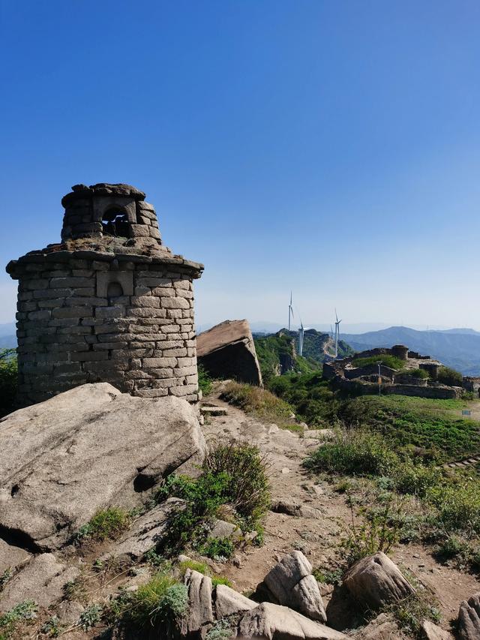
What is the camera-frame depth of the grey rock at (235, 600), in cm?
283.6
